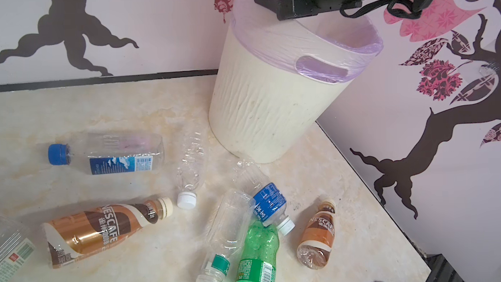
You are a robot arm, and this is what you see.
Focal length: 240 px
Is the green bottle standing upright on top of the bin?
No, the green bottle is lying on the floor.

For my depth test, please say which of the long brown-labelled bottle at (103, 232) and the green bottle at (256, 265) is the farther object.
green bottle

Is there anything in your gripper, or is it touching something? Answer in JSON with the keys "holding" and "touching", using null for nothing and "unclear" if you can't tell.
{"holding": null, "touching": "unclear"}

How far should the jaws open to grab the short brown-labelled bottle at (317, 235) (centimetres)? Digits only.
5.8

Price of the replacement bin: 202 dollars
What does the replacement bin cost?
The replacement bin costs 202 dollars.

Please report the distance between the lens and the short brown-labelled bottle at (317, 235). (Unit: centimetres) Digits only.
45.1

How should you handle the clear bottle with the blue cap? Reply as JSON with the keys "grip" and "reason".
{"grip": "gentle, around the middle of the body", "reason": "thin plastic can crumple if squeezed hard"}

